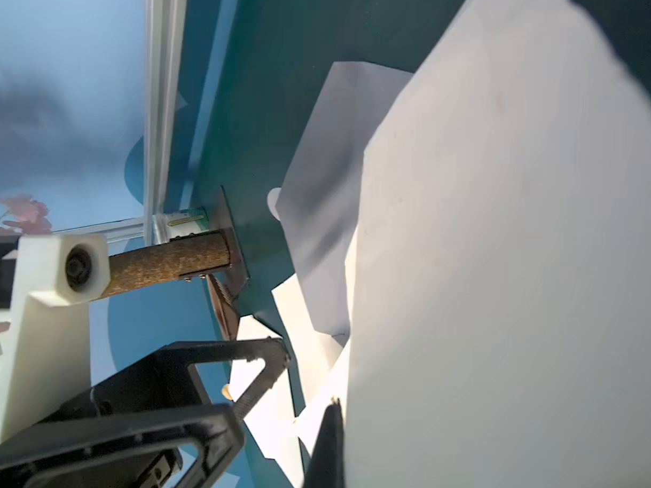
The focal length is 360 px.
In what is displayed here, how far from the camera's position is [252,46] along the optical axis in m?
0.37

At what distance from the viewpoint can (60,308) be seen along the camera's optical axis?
0.17 m

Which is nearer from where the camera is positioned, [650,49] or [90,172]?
[650,49]

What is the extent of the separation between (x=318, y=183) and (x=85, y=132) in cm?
44.4

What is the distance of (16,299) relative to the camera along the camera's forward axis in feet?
0.50

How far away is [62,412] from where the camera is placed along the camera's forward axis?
0.528 ft

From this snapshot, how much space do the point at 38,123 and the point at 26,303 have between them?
451 millimetres

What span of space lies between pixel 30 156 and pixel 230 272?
0.33m

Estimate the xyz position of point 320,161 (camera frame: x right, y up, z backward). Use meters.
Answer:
(-0.003, 0.057, -0.261)

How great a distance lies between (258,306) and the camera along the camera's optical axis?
0.51 m

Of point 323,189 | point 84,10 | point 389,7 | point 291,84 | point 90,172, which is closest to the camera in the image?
point 389,7

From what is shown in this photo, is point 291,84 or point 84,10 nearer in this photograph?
point 291,84

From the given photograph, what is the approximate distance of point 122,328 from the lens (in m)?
0.79

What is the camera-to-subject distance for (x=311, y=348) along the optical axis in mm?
382

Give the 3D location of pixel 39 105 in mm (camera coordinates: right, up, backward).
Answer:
(-360, 163, -458)

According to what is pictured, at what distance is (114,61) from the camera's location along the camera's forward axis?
432mm

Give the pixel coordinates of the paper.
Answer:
(546, 285)

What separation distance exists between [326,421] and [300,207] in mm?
204
